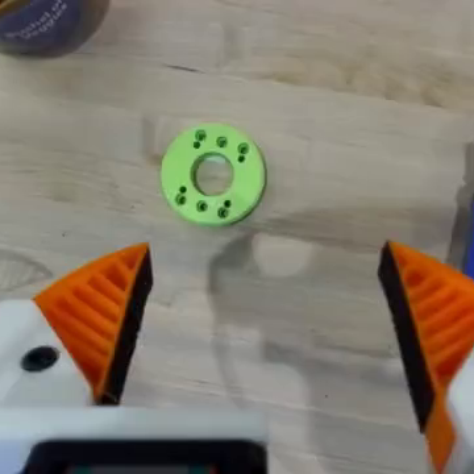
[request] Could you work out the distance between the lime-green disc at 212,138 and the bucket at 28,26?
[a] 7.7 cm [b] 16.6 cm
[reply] [b]
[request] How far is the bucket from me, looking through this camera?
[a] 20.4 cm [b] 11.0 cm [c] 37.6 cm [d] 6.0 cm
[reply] [c]
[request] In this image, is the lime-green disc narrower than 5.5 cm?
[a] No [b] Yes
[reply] [a]
